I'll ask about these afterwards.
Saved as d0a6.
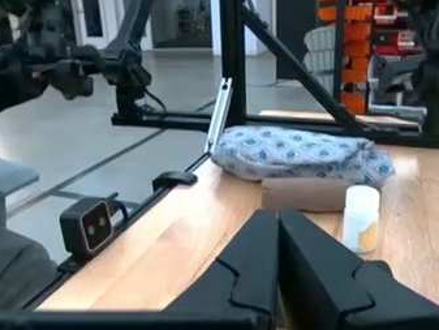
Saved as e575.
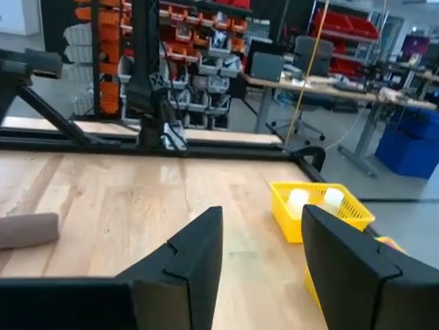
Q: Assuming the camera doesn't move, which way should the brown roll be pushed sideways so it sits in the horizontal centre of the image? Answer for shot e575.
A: right
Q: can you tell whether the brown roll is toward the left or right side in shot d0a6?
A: right
